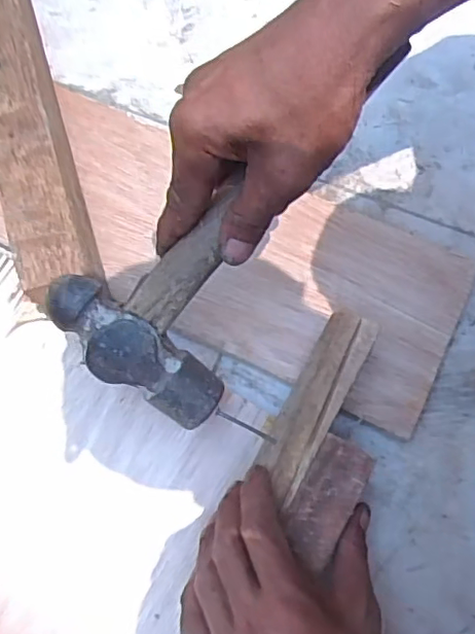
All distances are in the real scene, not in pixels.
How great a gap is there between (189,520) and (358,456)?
0.127 meters

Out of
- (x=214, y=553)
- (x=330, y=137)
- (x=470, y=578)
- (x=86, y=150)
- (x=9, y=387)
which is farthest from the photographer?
(x=86, y=150)

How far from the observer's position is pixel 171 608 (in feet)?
1.279

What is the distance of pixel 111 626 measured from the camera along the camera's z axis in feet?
1.303

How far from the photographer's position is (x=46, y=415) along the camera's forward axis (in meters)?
0.431

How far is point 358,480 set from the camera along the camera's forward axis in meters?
0.354

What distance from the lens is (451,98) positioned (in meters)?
0.502

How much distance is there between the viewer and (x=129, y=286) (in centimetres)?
46.0

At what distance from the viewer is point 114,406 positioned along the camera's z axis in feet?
1.414

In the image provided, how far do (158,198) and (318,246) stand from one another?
13.5 cm

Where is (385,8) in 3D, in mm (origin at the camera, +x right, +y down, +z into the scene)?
(61, -127, 238)

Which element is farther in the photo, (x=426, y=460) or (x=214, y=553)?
(x=426, y=460)

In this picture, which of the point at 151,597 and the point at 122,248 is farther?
the point at 122,248

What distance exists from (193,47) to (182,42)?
1.2 cm

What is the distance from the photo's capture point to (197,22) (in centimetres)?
54.1

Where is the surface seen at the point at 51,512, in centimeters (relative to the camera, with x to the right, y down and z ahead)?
(-12.7, 13.4, 41.7)

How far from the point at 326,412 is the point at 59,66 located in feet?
1.280

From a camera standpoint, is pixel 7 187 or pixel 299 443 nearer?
pixel 299 443

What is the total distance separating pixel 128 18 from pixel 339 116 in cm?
36.5

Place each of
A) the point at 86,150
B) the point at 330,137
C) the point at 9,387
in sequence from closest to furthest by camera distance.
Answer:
the point at 330,137 → the point at 9,387 → the point at 86,150

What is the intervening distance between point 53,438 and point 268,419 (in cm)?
15.2

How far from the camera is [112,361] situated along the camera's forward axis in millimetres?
349

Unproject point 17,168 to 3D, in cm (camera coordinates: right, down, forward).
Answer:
(-15.2, -10.4, 42.0)
